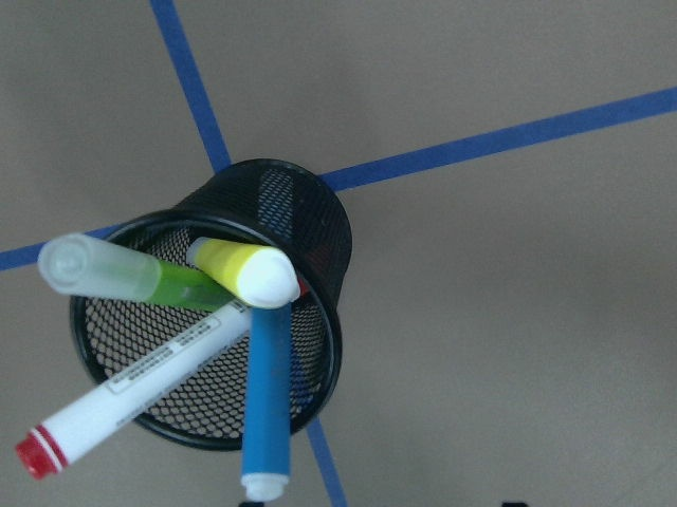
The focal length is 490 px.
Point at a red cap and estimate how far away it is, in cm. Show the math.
Position in the image: (32, 453)
Endpoints: (24, 440), (46, 473)
Span in pixels = √((46 - 24)² + (473 - 440)²) = 40 px
Real span ≈ 1.2 cm
Depth = focal length · real span / span in pixels = 490 · 1.2 / 40 = 14.7 cm
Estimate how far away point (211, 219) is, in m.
0.142
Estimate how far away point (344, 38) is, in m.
0.207
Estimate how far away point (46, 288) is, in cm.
27.0
